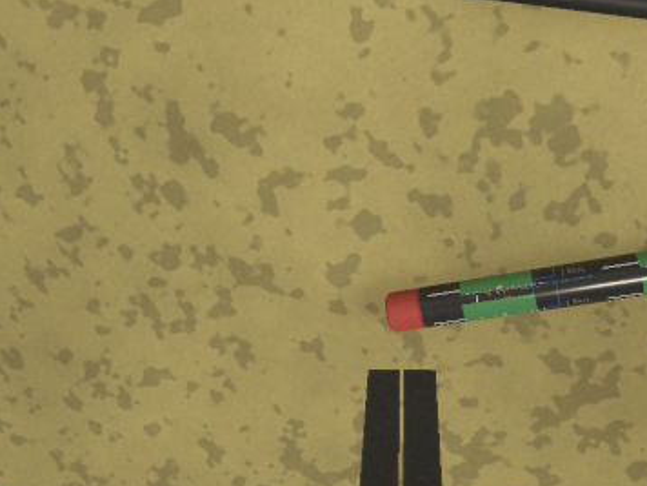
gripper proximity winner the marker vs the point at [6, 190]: The marker.
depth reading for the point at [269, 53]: 175 millimeters.
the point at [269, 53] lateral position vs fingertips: Left 41 millimeters.
